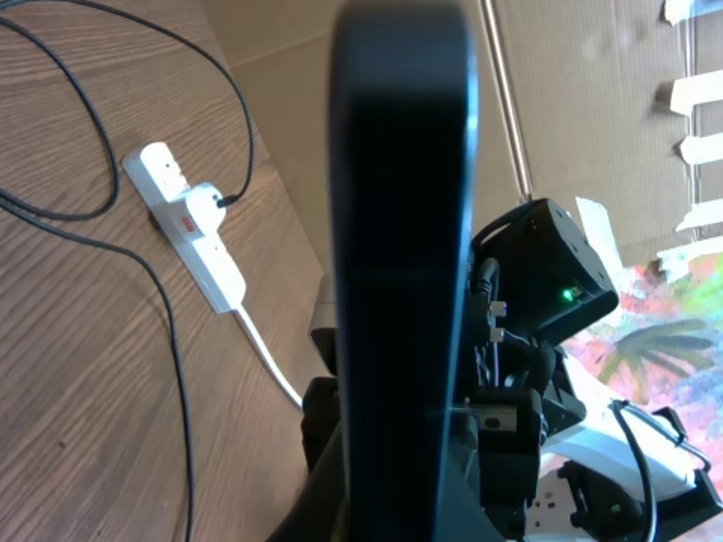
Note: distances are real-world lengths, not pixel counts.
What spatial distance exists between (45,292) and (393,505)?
412 mm

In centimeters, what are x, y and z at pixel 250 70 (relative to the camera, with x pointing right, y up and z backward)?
(-19.0, 34.8, -86.3)

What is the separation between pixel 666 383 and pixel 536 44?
86.4cm

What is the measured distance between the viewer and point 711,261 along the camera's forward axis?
3.143ft

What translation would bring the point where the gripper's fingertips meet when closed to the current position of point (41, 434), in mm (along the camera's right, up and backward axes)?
(-230, -81, -264)

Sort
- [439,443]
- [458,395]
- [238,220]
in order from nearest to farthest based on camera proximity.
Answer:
[439,443] < [458,395] < [238,220]

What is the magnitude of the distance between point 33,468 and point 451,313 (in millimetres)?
396

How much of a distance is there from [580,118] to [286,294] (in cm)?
59.8

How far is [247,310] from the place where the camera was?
0.681 meters

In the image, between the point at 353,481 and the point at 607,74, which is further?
the point at 607,74

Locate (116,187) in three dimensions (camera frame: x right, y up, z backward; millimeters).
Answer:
(-239, 82, -500)

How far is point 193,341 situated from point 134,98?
0.923 ft

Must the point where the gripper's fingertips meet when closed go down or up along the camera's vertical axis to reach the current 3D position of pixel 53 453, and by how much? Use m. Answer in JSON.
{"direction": "down", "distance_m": 0.096}

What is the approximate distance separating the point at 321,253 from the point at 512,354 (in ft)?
2.517

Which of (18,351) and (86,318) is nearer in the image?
(18,351)

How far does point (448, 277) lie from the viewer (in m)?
0.049

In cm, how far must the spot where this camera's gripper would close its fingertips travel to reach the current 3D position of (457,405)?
11.5

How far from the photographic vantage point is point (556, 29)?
2.541 feet

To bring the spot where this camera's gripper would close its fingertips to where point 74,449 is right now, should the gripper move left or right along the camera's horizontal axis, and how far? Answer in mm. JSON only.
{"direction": "left", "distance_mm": 219}

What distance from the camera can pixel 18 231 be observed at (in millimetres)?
388

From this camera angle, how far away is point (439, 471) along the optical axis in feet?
0.206

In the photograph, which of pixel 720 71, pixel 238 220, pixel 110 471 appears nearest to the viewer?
pixel 110 471

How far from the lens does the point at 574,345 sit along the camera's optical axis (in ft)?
3.583

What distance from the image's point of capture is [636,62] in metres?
0.787

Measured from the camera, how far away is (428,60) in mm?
43

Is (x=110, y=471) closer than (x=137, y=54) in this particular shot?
Yes

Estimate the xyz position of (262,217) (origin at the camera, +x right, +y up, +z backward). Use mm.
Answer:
(-159, 87, -817)
